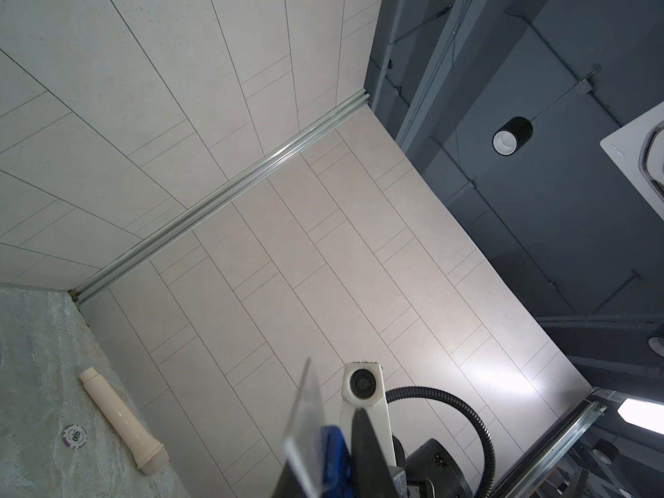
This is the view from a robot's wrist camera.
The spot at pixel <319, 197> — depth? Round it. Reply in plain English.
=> The distance between the lens and the spot at pixel <319, 197> is 0.81 meters.
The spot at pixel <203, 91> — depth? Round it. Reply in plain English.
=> The distance between the lens and the spot at pixel <203, 91> is 0.52 meters.
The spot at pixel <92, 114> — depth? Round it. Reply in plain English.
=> The distance between the lens and the spot at pixel <92, 114> is 0.43 meters.
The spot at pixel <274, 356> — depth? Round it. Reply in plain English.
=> The distance between the lens and the spot at pixel <274, 356> is 0.72 meters.
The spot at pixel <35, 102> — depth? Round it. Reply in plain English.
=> The distance between the lens and the spot at pixel <35, 102> is 0.38 meters.
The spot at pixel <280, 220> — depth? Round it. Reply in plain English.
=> The distance between the lens and the spot at pixel <280, 220> is 0.79 meters.
